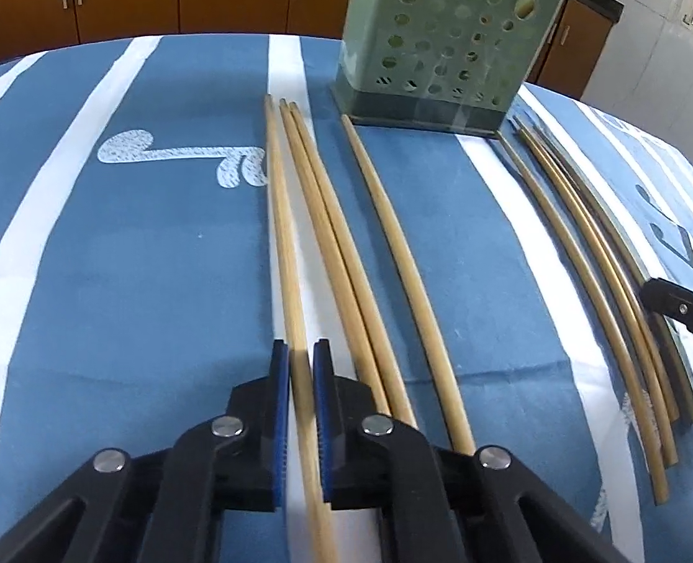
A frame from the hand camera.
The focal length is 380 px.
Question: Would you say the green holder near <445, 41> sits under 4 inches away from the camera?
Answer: no

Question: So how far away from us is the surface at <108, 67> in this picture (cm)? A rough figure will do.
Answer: roughly 23 centimetres

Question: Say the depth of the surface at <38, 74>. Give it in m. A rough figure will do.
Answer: roughly 0.21 metres

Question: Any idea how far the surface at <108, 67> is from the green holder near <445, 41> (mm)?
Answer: roughly 260 millimetres

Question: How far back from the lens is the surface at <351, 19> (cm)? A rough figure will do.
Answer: roughly 20 centimetres

